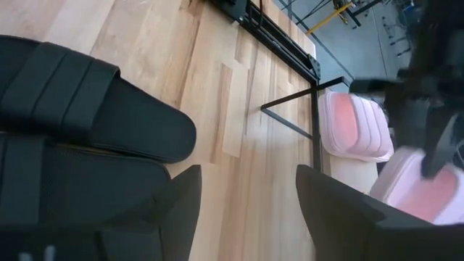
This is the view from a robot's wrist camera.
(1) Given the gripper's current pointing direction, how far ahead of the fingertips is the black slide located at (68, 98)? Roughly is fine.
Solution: Roughly 5 inches ahead of the tips.
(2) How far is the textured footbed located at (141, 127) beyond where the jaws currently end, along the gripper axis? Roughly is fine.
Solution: About 7 inches.
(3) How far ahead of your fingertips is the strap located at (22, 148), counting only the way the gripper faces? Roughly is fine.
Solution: Close to 3 inches.
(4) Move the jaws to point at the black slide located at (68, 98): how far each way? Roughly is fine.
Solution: About 6 inches to the left and 0 inches up.
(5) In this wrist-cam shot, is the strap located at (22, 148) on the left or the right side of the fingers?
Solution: Left, that's it.
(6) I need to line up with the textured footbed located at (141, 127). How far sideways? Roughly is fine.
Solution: Just about 5 inches to the left.
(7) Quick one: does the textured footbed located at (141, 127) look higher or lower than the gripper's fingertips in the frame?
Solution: In the frame, the textured footbed located at (141, 127) appears higher than the gripper's fingertips.
